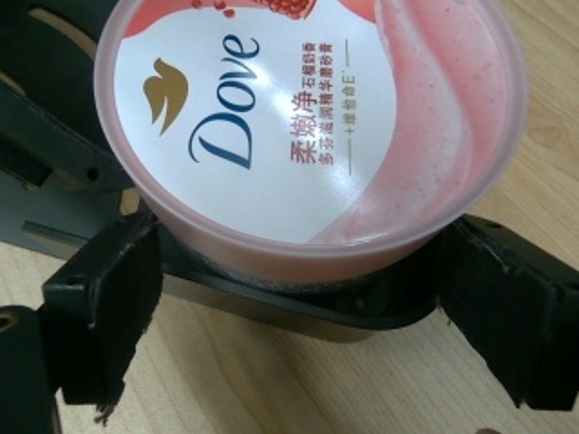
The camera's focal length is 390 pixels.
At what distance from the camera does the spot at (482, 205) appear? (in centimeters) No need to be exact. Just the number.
17
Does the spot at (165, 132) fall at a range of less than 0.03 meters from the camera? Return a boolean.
False
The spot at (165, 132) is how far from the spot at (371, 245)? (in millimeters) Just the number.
42
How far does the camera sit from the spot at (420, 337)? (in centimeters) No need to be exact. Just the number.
14
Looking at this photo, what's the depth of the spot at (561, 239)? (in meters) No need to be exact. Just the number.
0.17
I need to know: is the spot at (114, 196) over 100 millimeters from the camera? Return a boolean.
True
